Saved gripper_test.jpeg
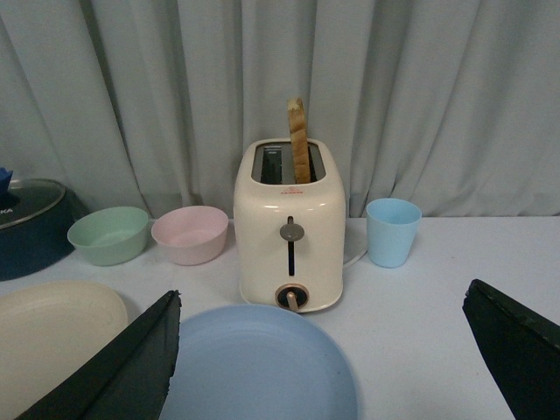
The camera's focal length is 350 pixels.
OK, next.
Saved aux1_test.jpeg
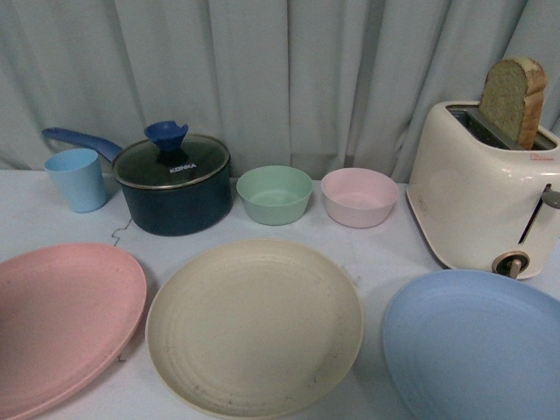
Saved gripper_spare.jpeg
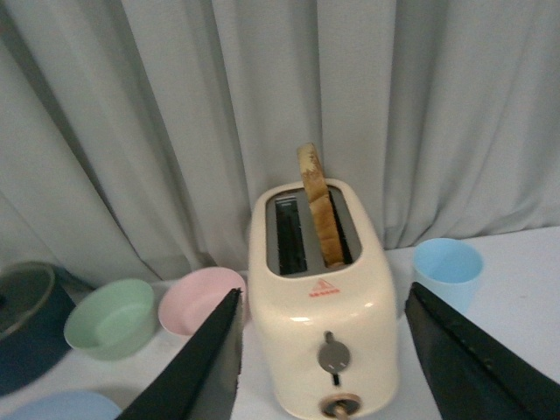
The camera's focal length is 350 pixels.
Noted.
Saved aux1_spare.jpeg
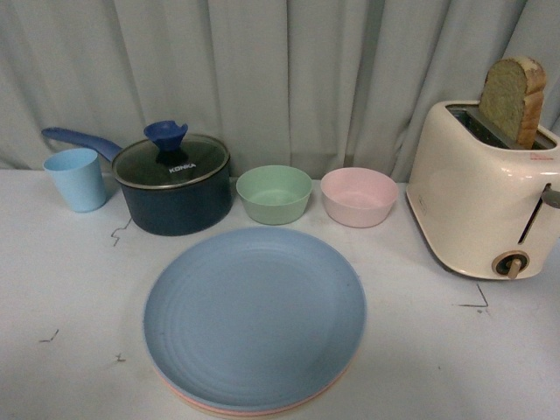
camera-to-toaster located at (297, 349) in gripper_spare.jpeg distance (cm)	27.7
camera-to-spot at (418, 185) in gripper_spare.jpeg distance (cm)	44.0
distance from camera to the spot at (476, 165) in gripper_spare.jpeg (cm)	41.8
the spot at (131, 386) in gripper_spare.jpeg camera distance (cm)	42.7
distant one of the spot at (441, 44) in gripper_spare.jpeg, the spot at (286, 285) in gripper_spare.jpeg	spot at (441, 44) in gripper_spare.jpeg
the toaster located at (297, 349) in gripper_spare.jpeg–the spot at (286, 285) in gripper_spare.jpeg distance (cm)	5.2
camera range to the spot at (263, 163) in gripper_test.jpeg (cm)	46.7
